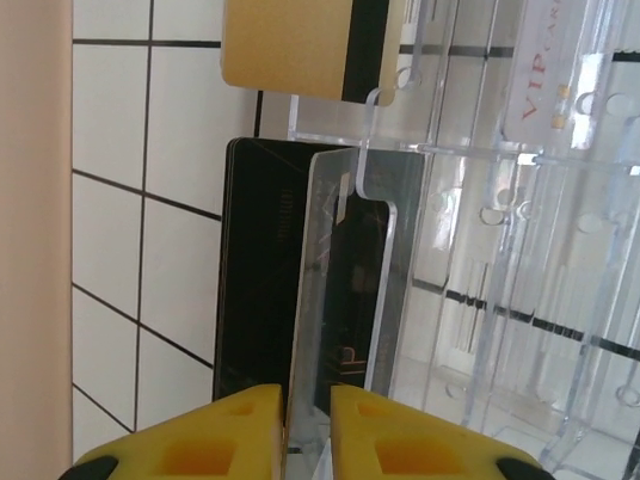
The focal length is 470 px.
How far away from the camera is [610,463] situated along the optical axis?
7.11 inches

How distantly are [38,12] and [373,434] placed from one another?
0.41m

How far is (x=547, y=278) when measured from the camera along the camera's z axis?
0.604 feet

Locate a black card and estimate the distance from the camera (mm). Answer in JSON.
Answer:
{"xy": [260, 283], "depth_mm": 123}

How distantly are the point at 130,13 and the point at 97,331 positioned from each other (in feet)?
0.81

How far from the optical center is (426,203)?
0.21 meters

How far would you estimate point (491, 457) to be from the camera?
0.216 ft

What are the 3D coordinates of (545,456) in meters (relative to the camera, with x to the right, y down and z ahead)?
(0.091, 0.088, 0.194)

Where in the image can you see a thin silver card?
(332,271)

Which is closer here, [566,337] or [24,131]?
[566,337]

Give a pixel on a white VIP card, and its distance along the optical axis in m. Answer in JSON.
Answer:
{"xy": [553, 55], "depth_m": 0.172}

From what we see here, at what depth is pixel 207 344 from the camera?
30.5 centimetres

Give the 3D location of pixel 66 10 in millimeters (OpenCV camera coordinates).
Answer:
(-195, -176, 350)

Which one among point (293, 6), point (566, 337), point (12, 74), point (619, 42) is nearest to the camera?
point (293, 6)

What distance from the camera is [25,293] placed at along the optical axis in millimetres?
400

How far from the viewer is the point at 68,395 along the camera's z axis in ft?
1.43

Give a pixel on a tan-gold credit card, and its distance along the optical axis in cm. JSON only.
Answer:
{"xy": [291, 19], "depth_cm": 11.0}

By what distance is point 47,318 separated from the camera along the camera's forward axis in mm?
420

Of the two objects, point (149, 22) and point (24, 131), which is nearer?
point (149, 22)

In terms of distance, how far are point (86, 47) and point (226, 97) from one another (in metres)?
0.15

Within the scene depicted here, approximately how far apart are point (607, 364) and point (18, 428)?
1.574 feet
